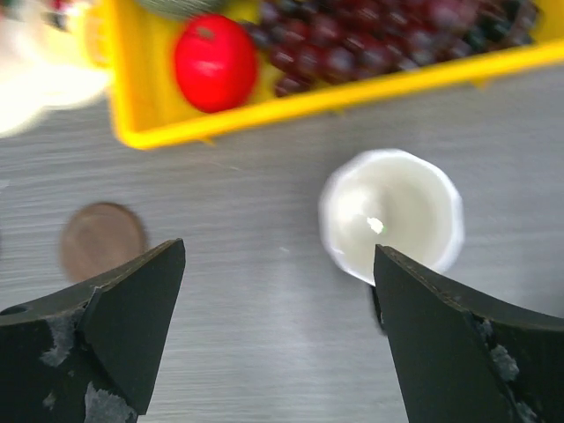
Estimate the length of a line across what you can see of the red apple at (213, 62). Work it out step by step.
Physical size ~ 6.9 cm
Opposite edges: (174, 68), (257, 57)
Apparent size = sqrt((257 - 174)**2 + (68 - 57)**2) = 84 px
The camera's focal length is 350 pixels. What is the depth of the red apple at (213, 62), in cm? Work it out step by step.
Depth = focal length * physical size / apparent size = 350 * 6.9 / 84 = 28.8 cm
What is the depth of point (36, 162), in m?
0.357
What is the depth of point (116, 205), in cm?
34.2
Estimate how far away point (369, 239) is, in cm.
30.6
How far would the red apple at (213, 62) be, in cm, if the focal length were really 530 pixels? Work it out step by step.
Depth = focal length * physical size / apparent size = 530 * 6.9 / 84 = 43.5 cm
